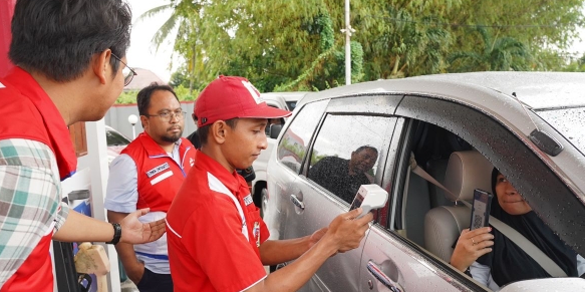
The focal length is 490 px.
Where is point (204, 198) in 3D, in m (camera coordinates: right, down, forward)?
(-0.26, 0.15, 1.43)

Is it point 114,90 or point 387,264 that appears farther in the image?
point 387,264

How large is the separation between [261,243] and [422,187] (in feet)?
2.78

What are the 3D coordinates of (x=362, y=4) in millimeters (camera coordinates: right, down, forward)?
(2479, -4974, 17184)

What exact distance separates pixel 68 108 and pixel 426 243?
58.5 inches

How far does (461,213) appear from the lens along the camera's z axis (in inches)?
80.0

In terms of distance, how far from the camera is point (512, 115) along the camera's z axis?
1.41 meters

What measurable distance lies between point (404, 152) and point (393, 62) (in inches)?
694

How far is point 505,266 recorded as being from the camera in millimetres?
1824

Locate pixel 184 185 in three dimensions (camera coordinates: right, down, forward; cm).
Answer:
(-35, 13, 158)

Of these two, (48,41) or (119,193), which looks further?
(119,193)

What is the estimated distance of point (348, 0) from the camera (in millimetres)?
15407

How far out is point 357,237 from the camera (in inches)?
59.7

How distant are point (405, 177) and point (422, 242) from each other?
0.32m

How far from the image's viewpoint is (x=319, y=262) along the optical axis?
1479 mm

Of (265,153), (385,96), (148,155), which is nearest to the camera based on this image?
(385,96)

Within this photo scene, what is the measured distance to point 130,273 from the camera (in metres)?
2.54

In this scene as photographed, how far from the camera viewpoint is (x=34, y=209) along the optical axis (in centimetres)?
94

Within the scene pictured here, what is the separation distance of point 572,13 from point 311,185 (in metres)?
21.6

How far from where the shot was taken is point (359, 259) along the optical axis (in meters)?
2.00

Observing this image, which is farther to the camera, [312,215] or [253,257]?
[312,215]

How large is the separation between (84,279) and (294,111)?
185cm

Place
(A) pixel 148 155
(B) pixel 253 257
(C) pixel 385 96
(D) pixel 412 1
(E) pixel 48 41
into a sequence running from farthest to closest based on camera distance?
(D) pixel 412 1, (A) pixel 148 155, (C) pixel 385 96, (B) pixel 253 257, (E) pixel 48 41
